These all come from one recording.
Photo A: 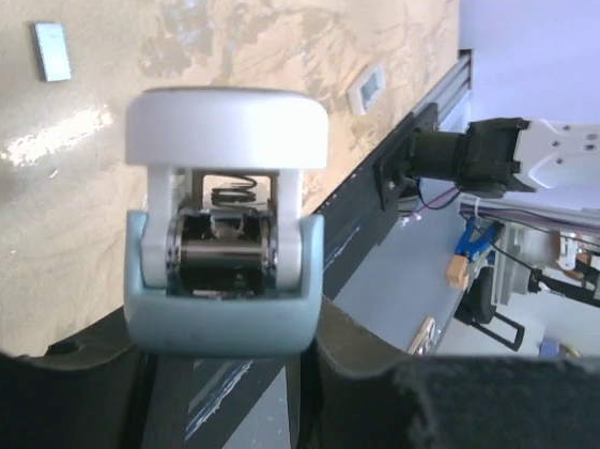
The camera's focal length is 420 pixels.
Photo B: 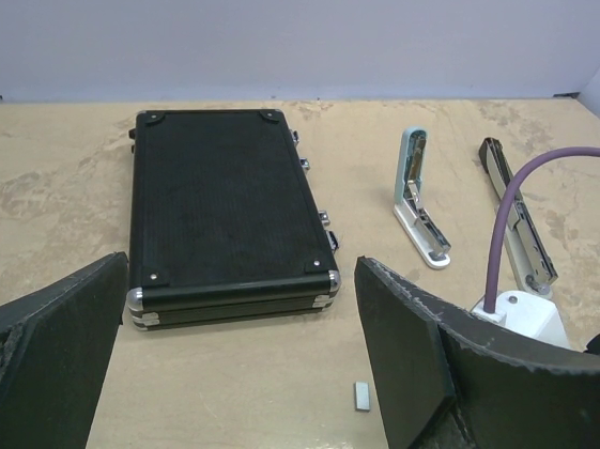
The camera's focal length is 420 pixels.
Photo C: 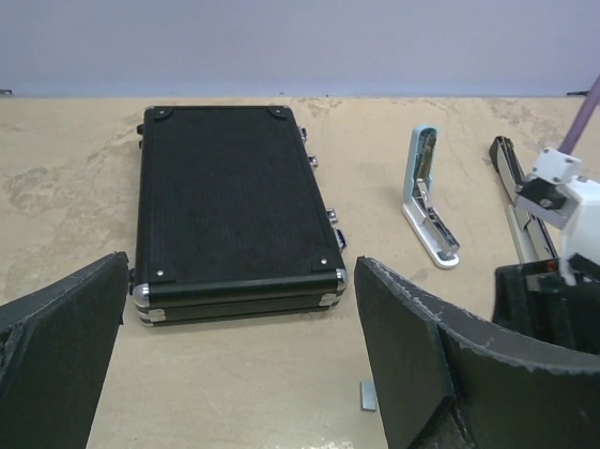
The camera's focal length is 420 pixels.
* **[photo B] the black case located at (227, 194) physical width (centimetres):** 20.4
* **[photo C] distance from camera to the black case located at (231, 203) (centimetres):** 45.3
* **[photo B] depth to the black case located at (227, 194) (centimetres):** 47.0
